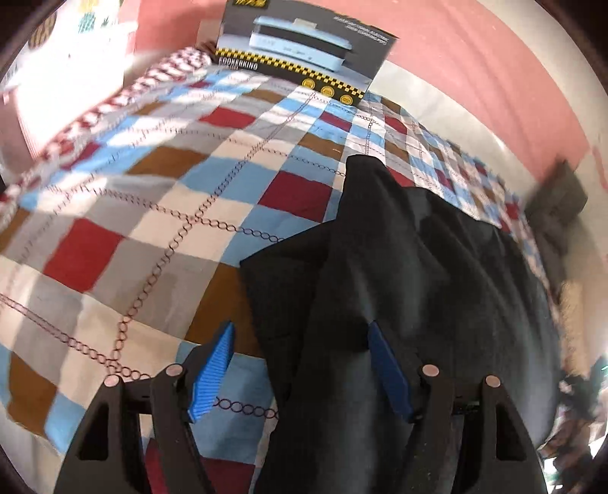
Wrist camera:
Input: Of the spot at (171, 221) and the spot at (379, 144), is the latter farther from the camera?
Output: Yes.
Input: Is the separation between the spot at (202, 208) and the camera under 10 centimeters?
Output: No.
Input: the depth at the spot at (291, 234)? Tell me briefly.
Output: Relative to the camera, the spot at (291, 234) sits at a depth of 22.5 centimeters.
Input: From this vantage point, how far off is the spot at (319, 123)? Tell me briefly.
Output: The estimated depth of the spot at (319, 123) from the camera is 40.2 centimeters.
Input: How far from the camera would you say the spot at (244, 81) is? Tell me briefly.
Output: Along the camera's viewing axis, the spot at (244, 81) is 40.6 centimeters out.
